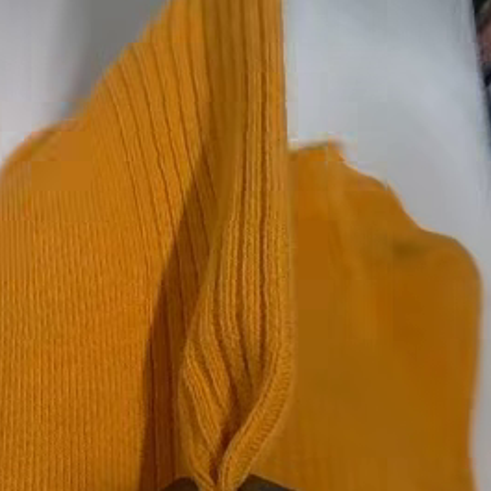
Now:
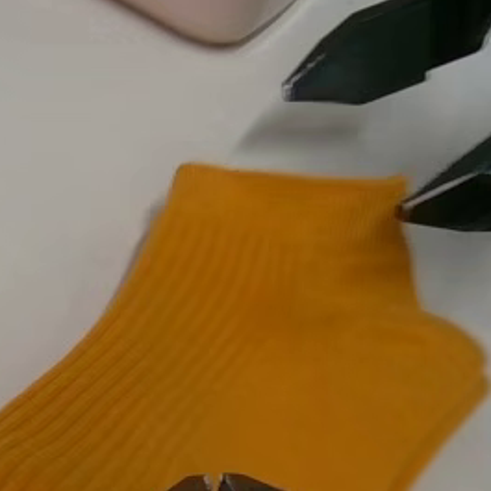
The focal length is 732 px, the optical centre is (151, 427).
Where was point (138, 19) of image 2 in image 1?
out of view
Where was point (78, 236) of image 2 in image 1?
out of view
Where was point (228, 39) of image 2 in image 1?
out of view
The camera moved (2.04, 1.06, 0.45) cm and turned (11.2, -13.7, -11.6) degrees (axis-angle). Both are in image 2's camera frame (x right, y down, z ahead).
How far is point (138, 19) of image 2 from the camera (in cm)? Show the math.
Match in image 1: out of view, so can't triangulate
Estimated depth ≈ 29.7 cm
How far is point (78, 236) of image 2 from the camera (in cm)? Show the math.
Match in image 1: out of view, so can't triangulate
Estimated depth ≈ 20.3 cm
